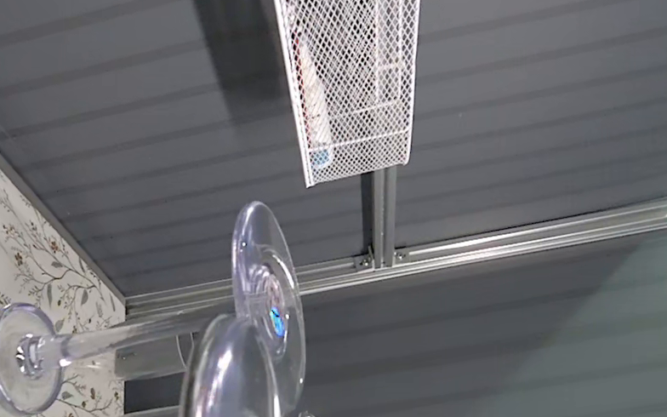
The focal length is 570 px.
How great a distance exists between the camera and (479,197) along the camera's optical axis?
36.10 inches

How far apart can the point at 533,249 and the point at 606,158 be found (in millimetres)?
176

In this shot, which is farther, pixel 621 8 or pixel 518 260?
pixel 518 260

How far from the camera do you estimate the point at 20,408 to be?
0.20m

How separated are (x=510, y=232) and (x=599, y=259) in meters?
0.14

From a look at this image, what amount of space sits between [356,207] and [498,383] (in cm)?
33.2

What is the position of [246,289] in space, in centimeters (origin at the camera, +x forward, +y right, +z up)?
(17.4, -2.8, -2.4)

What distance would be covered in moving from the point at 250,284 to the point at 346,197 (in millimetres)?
683

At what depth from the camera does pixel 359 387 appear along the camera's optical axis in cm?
90.3

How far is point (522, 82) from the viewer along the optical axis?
0.74 meters

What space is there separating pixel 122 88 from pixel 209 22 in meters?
0.13

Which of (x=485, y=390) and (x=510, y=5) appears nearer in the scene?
(x=510, y=5)

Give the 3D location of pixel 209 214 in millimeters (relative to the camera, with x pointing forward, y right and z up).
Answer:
(839, -187, -10)

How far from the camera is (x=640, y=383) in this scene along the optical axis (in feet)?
2.89

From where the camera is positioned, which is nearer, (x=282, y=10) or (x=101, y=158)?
(x=282, y=10)

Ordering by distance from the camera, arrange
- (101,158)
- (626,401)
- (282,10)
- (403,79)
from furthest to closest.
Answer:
(626,401)
(101,158)
(403,79)
(282,10)

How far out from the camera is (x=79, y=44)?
579mm

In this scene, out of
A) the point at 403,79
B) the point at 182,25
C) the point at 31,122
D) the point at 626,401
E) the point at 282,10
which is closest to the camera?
the point at 282,10

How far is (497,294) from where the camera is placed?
3.199 ft

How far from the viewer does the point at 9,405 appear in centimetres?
20.1

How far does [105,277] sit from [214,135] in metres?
0.34

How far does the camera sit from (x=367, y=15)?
0.47m

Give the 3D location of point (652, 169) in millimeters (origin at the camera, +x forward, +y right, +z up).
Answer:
(937, 461, 45)
